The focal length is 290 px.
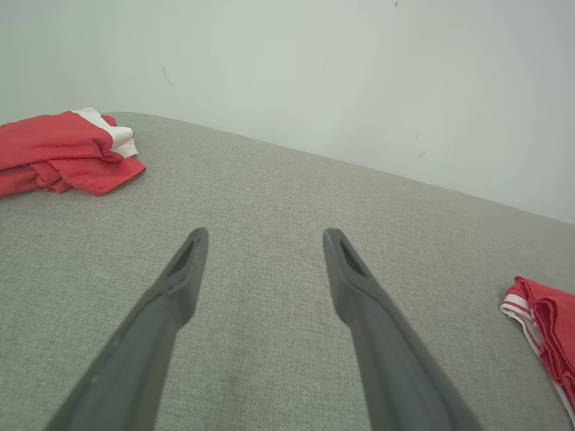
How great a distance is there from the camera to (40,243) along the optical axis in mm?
206

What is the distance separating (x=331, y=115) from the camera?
23.79 inches

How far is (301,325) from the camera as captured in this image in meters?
0.212

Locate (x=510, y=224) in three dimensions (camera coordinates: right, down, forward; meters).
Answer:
(0.316, 0.013, 0.435)

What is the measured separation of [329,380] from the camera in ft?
0.630

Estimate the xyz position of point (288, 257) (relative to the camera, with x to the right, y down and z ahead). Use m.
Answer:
(0.000, 0.036, 0.254)

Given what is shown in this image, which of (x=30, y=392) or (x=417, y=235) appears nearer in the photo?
(x=30, y=392)

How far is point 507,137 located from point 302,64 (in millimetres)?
453

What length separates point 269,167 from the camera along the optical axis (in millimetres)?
374

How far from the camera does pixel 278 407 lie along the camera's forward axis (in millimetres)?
175

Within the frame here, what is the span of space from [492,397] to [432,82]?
21.09 inches

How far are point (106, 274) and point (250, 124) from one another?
482 mm

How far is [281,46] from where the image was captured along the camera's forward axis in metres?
0.531

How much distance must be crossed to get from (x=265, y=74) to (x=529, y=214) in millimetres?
525

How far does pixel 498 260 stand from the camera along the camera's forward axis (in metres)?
0.341

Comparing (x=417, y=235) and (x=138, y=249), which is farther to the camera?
(x=417, y=235)

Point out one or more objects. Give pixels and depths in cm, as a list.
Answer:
- garment [574, 323]: 24.8 cm

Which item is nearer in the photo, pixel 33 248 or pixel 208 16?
pixel 33 248
